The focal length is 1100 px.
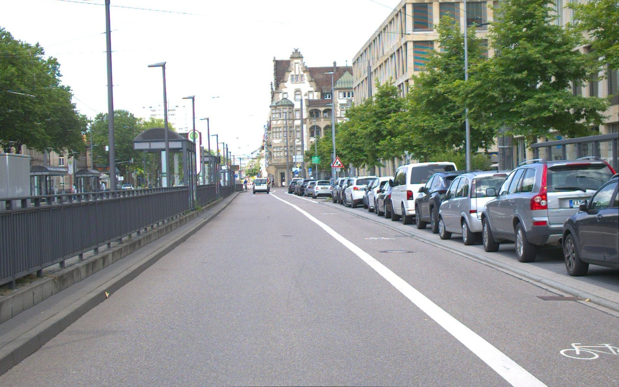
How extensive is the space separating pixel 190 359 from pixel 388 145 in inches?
2637

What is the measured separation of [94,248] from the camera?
1608 cm

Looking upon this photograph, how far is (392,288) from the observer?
1517 centimetres

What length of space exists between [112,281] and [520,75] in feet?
81.7

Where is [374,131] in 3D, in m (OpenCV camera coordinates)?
(4.61, -3.95, 75.64)

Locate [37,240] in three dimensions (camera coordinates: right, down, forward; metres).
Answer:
(-3.02, 0.56, 12.39)

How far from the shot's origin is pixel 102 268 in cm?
1589

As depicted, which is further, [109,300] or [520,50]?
[520,50]

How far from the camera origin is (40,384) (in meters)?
7.61

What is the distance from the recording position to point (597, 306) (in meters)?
13.1

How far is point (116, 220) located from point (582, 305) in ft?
27.7

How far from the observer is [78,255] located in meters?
14.7

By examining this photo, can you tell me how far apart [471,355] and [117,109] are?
12.9m

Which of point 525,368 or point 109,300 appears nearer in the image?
point 525,368

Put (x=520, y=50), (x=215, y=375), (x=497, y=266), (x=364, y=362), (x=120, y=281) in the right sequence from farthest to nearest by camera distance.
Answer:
(x=520, y=50) > (x=497, y=266) > (x=120, y=281) > (x=364, y=362) > (x=215, y=375)

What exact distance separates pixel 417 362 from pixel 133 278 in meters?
7.73

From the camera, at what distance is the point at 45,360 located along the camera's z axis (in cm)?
874

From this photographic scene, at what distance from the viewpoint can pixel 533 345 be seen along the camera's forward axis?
32.0ft

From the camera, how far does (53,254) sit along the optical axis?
13.2 m

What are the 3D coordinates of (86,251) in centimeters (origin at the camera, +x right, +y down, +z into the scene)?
(-309, 86, 1545)

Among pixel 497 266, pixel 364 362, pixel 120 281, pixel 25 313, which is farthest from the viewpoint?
pixel 497 266

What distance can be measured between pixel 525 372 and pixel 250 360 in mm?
2148

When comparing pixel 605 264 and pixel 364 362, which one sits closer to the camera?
pixel 364 362
